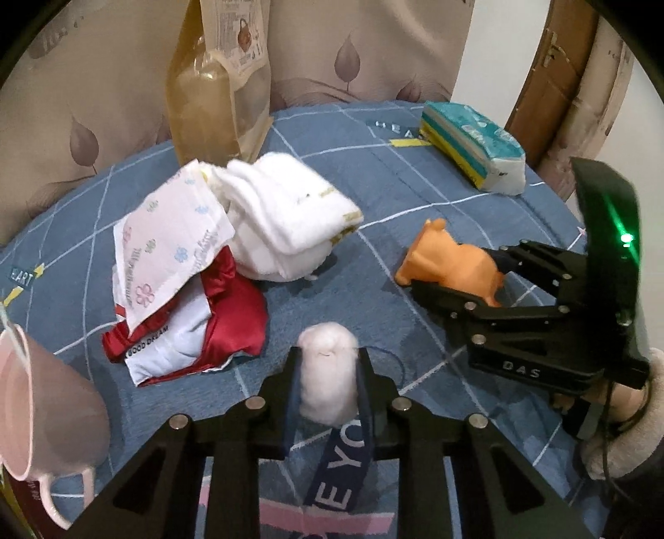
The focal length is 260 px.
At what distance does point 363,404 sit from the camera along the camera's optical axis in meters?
0.091

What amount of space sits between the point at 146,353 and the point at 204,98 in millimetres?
210

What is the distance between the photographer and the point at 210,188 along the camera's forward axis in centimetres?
13.4

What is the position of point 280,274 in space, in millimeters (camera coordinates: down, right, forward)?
(-7, -28, 154)

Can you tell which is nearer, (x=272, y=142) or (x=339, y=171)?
(x=339, y=171)

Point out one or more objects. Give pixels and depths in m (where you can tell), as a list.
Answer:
- pink cup (37, 402)
- white fluffy ball (328, 373): 0.107 m
- floral packet (166, 245): 0.116 m

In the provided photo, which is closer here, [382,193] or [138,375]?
[138,375]

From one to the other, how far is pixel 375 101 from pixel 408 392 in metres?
0.484

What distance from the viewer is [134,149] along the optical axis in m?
0.267

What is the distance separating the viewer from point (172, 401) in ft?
0.415

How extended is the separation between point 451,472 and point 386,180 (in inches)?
10.47

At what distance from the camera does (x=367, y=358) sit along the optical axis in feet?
0.361

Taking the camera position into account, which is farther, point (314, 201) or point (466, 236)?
point (466, 236)

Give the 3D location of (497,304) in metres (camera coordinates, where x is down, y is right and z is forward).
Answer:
(0.015, 0.128, 0.160)

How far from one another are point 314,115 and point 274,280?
1.002 ft

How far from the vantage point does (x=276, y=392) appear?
8.5 cm

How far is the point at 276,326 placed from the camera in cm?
16.0

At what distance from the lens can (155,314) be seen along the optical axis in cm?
12.1
